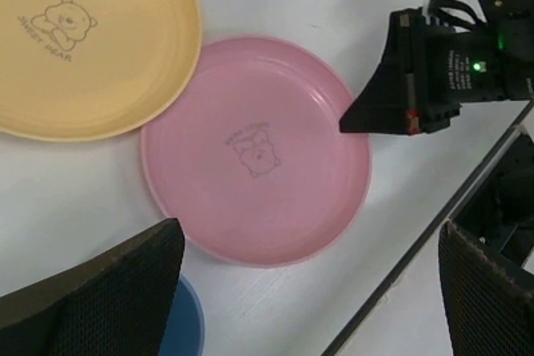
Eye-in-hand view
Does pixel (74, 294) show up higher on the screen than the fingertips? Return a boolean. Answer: False
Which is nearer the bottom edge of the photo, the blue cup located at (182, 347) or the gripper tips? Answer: The blue cup located at (182, 347)
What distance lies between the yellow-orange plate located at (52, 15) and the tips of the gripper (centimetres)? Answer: 33.4 centimetres
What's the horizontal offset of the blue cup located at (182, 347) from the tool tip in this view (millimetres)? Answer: Left by 75 millimetres
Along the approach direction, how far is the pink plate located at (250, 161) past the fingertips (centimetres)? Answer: 21.3 centimetres
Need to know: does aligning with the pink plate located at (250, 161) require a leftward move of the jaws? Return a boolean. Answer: True
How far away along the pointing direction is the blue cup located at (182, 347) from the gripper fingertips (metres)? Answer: 0.025 metres
